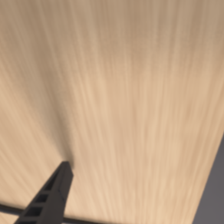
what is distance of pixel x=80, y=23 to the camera 0.072 m or so.
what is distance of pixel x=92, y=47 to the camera 0.077 m or so.
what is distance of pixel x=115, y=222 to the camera 0.156 m or so.
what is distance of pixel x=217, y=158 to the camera 0.108 m or so.
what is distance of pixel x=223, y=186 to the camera 0.124 m or so.
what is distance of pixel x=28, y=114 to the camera 0.096 m or so.
